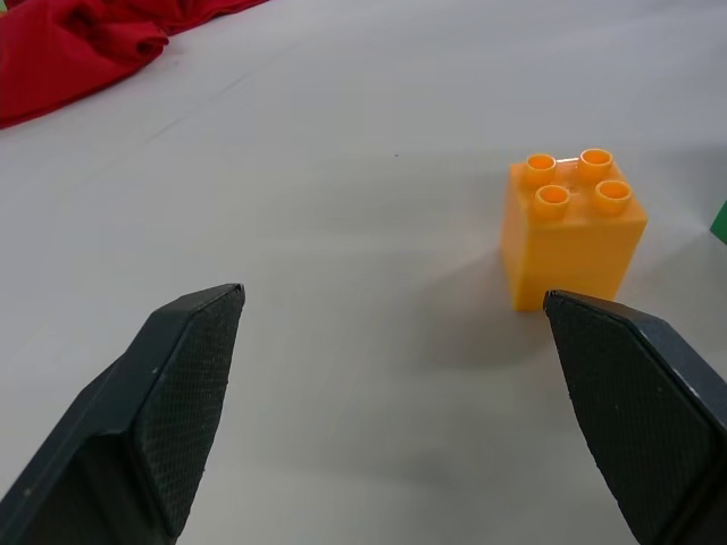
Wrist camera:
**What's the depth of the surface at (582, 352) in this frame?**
The surface at (582, 352) is at a depth of 8.5cm.

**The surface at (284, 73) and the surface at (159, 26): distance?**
Between the surface at (284, 73) and the surface at (159, 26), the distance is 17.0cm.

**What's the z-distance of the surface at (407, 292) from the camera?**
The estimated depth of the surface at (407, 292) from the camera is 15.6cm.

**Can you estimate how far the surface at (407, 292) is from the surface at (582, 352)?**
The direct distance between the surface at (582, 352) and the surface at (407, 292) works out to 7.7cm.

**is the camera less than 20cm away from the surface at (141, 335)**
Yes

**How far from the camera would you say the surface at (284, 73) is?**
The estimated depth of the surface at (284, 73) from the camera is 33.3cm.

